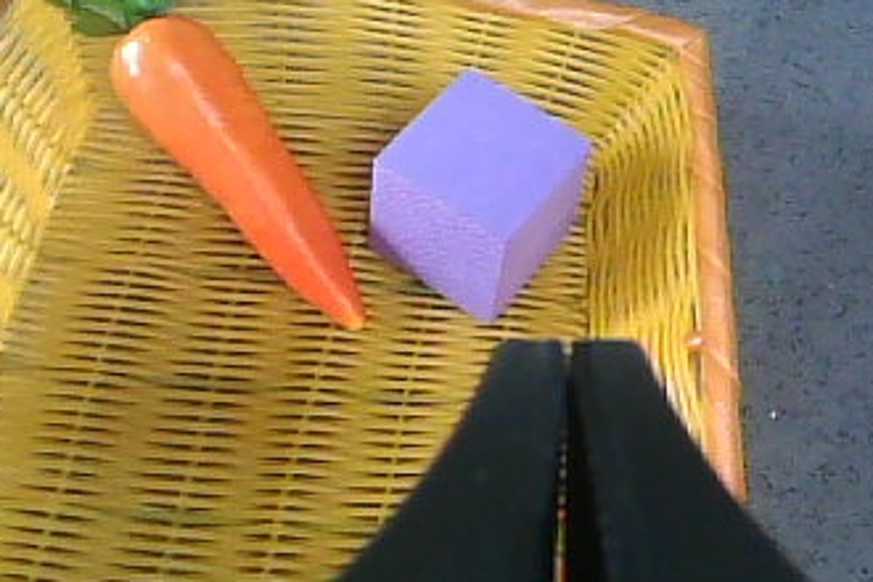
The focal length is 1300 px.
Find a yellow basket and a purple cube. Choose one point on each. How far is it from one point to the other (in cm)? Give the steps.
Yellow basket: pixel (64, 440), depth ≈ 44.7 cm
Purple cube: pixel (482, 175), depth ≈ 47.8 cm
Offset across the image ≈ 16.6 cm
Depth offset = 47.8 - 44.7 = 3.1 cm
Total distance = √(offset across the image² + depth offset²) = √(16.6² + 3.1²) = 16.9 cm
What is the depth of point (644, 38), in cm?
55.3
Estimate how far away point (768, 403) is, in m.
0.526
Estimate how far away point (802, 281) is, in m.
0.568
